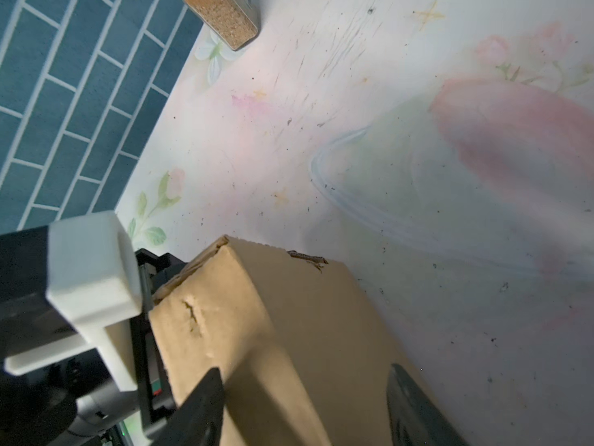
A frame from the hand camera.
forward distance from the gripper tips along the gripper's pointing direction to the spice jar seen at [219, 6] (cm): 33.6
gripper lateral delta to the spice jar seen at [219, 6] (cm): left 9.3
the spice jar seen at [219, 6] vertical displacement from gripper boresight, wrist camera (cm): up 15.6
